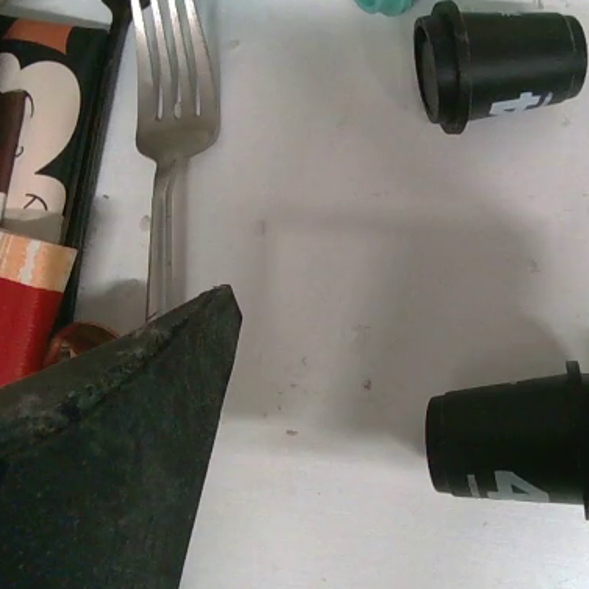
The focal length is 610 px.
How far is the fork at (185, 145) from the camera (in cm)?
19.2
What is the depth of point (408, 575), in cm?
16.1
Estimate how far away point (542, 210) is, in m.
0.178
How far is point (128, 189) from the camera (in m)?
0.193
